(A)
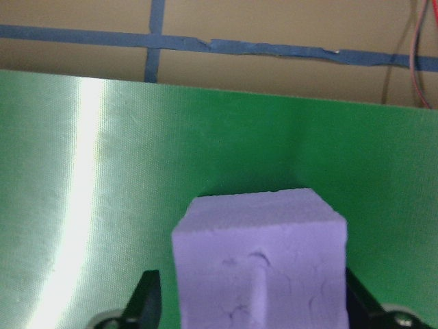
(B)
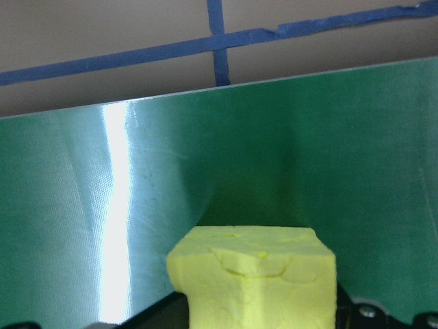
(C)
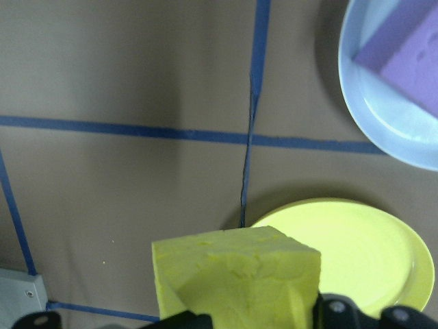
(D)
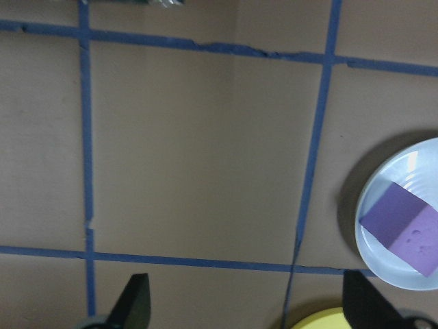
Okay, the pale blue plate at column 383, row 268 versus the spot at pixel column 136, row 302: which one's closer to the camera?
The spot at pixel column 136, row 302
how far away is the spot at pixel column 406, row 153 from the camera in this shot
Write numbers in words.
Fourteen inches
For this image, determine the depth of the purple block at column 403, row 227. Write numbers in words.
Thirteen inches
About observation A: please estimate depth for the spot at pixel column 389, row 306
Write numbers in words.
Six inches
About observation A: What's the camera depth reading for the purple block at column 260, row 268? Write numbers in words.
Five inches
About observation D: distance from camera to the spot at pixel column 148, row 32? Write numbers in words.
Thirteen inches
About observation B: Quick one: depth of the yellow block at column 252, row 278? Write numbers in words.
Five inches
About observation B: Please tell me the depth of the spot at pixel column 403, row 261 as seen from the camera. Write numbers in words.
Six inches
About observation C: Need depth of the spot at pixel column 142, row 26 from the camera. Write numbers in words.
Ten inches
